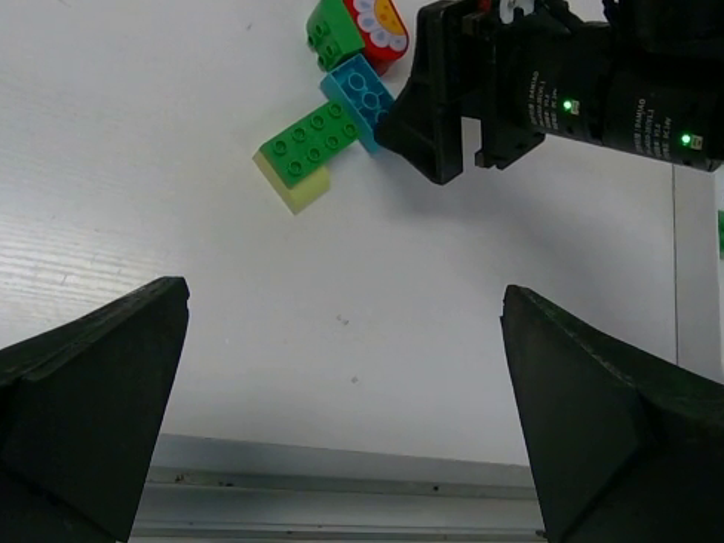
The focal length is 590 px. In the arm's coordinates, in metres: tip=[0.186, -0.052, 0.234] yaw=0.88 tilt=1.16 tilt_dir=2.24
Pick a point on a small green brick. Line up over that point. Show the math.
Small green brick: pixel (321, 135)
Going straight down, the gripper lands at: (197, 334)
Error right in the image: about 0.065 m
Error up in the image: about 0.127 m
Image right, in the arm's axes = (cos(yaw), sin(yaw)) = (cos(0.88), sin(0.88)) = (0.637, 0.771)
Image up, in the arm's axes = (-sin(yaw), cos(yaw)) = (-0.771, 0.637)
Move = error right * image right + error up * image up = 0.065 * (0.637, 0.771) + 0.127 * (-0.771, 0.637) = (-0.057, 0.131) m
Goal = tip + move = (0.186, -0.052) + (-0.057, 0.131) = (0.129, 0.079) m
Length of the move = sqrt((-0.057)^2 + 0.131^2) = 0.143 m
Lined up to begin with (within 0.02 m)? 0.143 >= 0.02, so no
